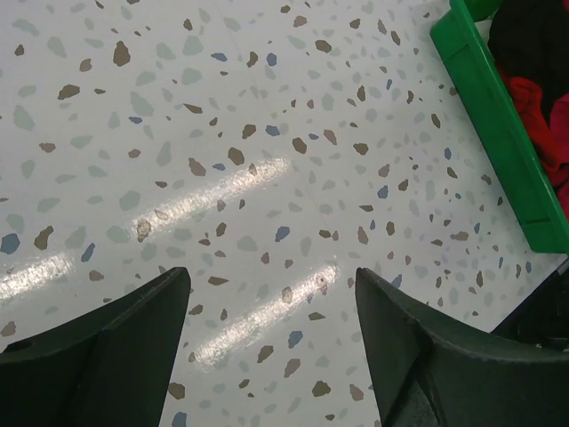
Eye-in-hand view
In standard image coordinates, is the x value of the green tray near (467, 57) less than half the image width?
No.
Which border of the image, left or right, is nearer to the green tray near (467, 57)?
Right.
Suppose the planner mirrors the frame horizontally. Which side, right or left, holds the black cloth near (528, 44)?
Left.
